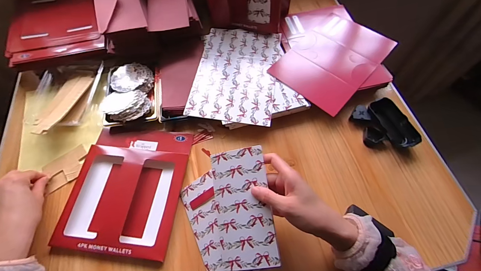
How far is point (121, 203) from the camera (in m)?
0.44
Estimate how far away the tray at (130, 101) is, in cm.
53.9
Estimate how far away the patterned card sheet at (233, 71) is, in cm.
54.5
